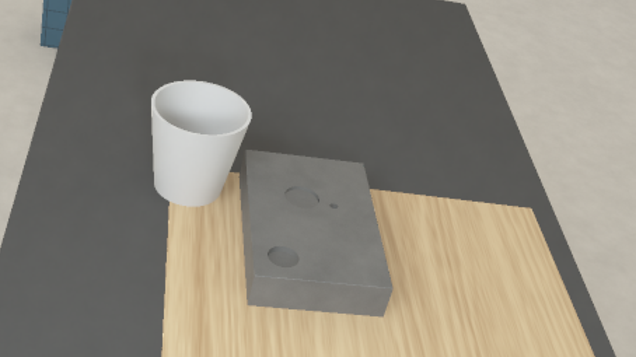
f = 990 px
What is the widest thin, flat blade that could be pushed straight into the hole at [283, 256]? About 0.027 m
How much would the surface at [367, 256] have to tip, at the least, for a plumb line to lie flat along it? About 90°
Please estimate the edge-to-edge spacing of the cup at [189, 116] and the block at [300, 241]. About 0.013 m
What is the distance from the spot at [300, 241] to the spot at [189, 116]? About 0.173 m
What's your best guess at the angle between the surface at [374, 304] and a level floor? About 90°
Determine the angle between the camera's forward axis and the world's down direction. About 55°
